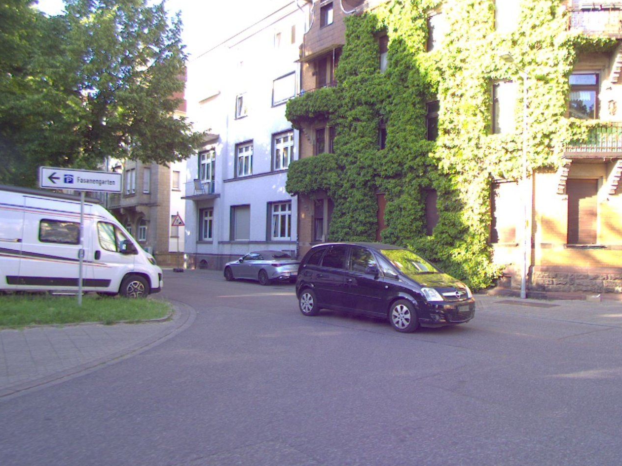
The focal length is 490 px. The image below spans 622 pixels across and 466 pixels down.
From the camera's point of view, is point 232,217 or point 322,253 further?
point 232,217

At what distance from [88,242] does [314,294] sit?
18.7 feet

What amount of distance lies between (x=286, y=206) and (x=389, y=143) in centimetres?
1134

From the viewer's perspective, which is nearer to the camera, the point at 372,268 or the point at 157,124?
the point at 372,268

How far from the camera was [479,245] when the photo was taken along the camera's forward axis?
55.2 feet

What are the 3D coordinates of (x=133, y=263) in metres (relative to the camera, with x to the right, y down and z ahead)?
(-4.56, 0.77, 12.59)

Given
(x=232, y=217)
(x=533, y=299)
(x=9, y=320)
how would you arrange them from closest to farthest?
(x=9, y=320), (x=533, y=299), (x=232, y=217)

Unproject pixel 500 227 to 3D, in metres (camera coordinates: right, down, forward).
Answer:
(6.55, -0.16, 16.70)

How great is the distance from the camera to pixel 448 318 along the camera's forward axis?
8.64 metres

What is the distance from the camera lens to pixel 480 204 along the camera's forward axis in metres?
16.9

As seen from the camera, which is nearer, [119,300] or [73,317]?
[73,317]

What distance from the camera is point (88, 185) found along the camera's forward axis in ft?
32.8

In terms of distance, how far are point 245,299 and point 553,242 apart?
990 cm

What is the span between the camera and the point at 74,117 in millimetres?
15364

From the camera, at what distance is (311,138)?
2417cm

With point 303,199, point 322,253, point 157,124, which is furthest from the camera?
point 303,199

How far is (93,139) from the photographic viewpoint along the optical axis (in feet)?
52.1

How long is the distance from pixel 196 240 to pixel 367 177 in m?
15.9

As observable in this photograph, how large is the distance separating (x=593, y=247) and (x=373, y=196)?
8830 millimetres

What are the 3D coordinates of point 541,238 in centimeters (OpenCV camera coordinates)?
(744, 17, 1552)

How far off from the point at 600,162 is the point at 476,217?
410 cm

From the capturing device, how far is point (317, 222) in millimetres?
24503

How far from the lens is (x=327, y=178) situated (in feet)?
70.7
